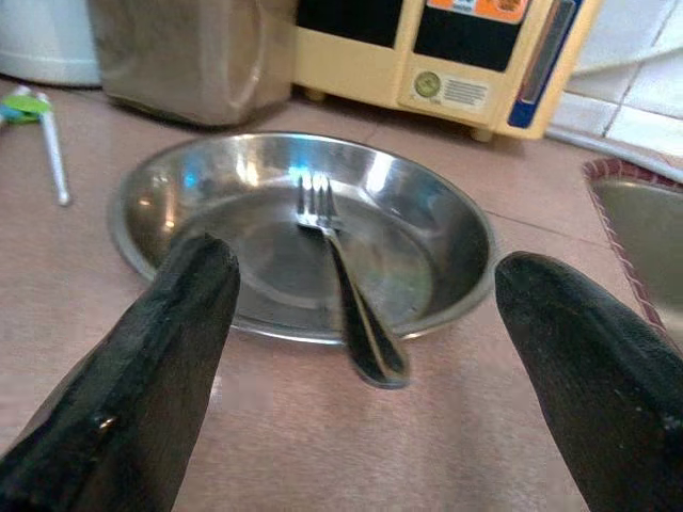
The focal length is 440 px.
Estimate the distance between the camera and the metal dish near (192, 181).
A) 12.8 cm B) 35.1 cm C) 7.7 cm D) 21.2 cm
D

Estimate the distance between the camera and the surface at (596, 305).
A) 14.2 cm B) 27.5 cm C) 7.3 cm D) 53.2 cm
C

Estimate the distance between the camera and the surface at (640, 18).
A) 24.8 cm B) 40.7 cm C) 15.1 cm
B

